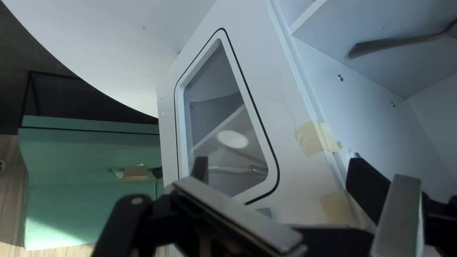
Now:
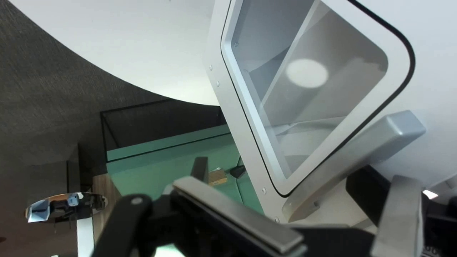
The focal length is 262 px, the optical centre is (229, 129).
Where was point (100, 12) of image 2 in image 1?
[74, 16]
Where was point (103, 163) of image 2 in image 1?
[13, 125]
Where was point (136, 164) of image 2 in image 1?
[54, 138]
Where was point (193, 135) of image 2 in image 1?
[126, 126]
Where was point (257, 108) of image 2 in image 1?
[188, 150]
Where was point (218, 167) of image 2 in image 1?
[142, 164]
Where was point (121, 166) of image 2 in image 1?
[36, 136]
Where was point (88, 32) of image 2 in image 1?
[56, 27]
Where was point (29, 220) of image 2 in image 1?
out of view
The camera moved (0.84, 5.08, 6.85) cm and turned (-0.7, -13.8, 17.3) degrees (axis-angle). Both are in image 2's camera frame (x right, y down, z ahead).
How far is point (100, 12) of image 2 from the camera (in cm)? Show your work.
Match in image 1: (74, 16)
Lens distortion: small
With the camera's turn undone = (74, 16) rotated by (0.7, 13.8, -17.3) degrees = (126, 62)
Shift in y = 62 − 12 = 50 px
Pixels from centre = 62 − 129 = -67 px
Depth = (focal length × move down − pixels from centre × move ahead) ÷ shift = (262 × 5.08 − (-67) × 6.85) ÷ 50 = (1330.96 − (-458.95)) ÷ 50 = 1789.91 ÷ 50 = 35.8 cm
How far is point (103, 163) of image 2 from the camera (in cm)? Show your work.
Match in image 1: (13, 125)
Lens distortion: small
With the camera's turn undone = (13, 125) rotated by (0.7, 13.8, -17.3) degrees = (109, 169)
Shift in x = 109 − 103 = 6 px, too small to triangulate
Depth by eye ≈ 201.6 cm
